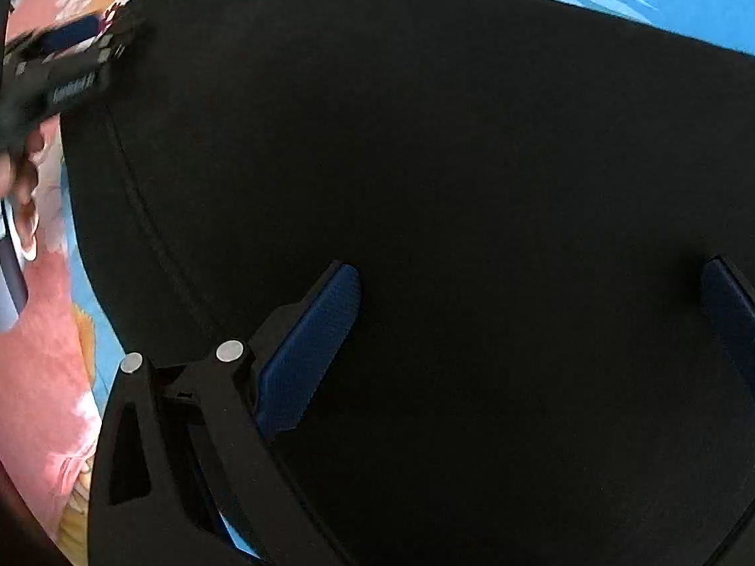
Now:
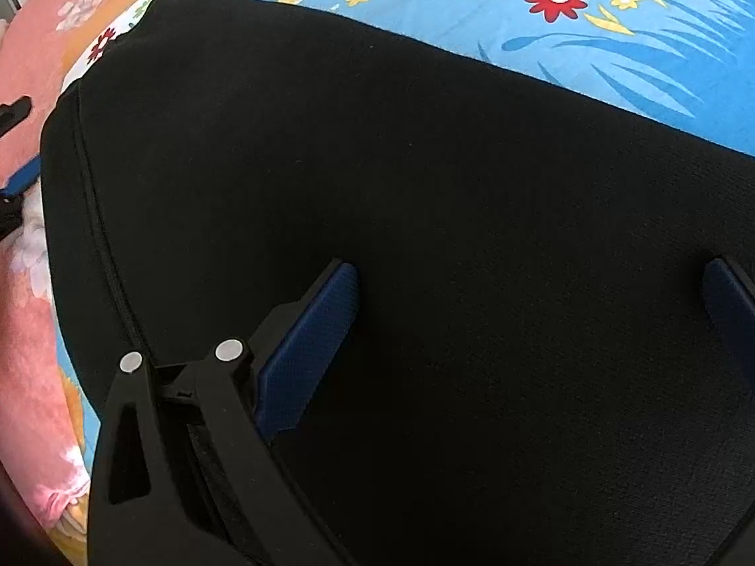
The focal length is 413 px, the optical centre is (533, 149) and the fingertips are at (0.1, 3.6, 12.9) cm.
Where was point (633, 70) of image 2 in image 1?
out of view
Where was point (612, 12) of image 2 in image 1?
out of view
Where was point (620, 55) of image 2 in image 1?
out of view
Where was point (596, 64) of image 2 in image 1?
out of view
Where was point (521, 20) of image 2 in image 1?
out of view
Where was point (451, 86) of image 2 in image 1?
[443, 1]
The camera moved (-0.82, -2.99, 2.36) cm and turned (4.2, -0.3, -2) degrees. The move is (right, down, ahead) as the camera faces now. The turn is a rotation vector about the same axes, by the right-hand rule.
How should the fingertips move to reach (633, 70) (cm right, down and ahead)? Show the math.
Same point in image 1: out of view, so can't triangulate
Depth by eye: about 17.1 cm
Right of the camera: about 4.3 cm
Down from the camera: about -3.4 cm
Offset = (right, down, depth) - fingertips = (4.3, -3.4, 17.1) - (0.1, 3.6, 12.9) = (4.2, -7.0, 4.2) cm
Between the fingers? no
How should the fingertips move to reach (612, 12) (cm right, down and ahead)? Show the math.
Same point in image 1: out of view, so can't triangulate
Depth by eye: about 19.7 cm
Right of the camera: about 4.0 cm
Down from the camera: about -6.9 cm
Offset = (right, down, depth) - fingertips = (4.0, -6.9, 19.7) - (0.1, 3.6, 12.9) = (3.9, -10.5, 6.8) cm
Between the fingers? no
